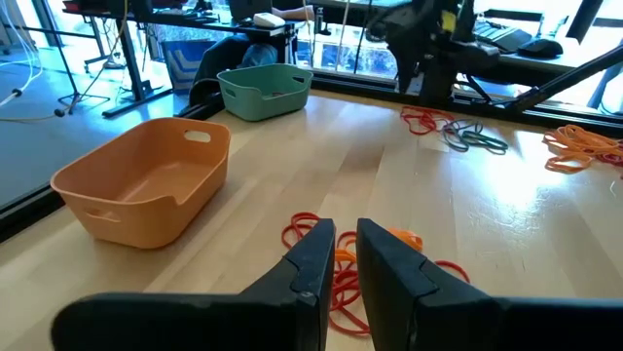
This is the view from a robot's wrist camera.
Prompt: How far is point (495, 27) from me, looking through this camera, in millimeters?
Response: 948 millimeters

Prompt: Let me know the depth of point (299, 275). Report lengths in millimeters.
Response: 66 millimeters

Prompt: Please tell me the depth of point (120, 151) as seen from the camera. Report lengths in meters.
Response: 0.312 meters

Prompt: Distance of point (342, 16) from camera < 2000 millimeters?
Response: yep

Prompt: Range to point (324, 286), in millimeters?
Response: 71 millimeters

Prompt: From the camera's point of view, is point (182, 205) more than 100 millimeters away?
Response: yep

